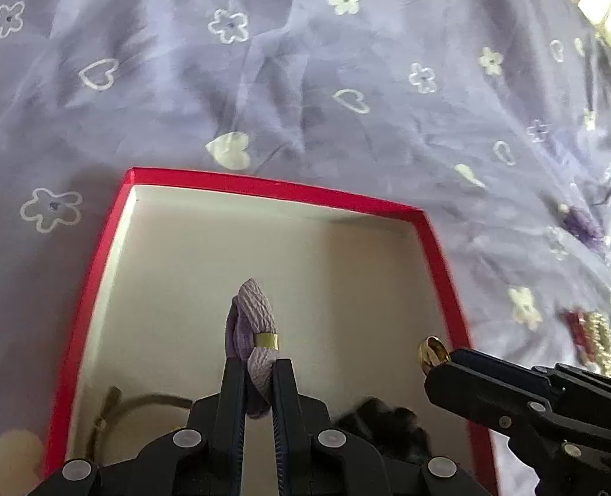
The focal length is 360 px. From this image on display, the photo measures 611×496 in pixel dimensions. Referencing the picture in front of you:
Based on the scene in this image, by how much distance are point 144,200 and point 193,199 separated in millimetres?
33

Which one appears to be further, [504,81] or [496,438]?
[504,81]

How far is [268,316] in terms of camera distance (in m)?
0.13

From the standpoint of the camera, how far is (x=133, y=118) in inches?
9.96

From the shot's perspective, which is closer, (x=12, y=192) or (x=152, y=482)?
(x=152, y=482)

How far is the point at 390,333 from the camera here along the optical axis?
0.21m

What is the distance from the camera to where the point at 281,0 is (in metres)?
0.32

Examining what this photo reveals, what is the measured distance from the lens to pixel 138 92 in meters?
0.26

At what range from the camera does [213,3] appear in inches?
11.78

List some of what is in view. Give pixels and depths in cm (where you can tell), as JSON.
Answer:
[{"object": "ring", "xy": [434, 352]}, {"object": "red-rimmed box", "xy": [440, 268], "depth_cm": 23.5}, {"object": "purple flowered bedspread", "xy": [215, 41], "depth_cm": 30.9}, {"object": "gold band", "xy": [267, 341]}]

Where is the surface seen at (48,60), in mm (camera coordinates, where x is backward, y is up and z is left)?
(-239, 185, 229)

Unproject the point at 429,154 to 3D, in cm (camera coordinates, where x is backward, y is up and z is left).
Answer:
(-34.4, 9.6, -12.7)

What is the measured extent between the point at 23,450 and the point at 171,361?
8.9 centimetres

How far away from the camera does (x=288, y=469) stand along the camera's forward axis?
69mm

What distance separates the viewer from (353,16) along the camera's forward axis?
0.36 metres

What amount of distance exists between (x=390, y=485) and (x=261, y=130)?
283mm

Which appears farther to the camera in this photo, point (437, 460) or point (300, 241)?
point (300, 241)

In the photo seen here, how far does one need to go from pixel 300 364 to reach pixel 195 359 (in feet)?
0.18
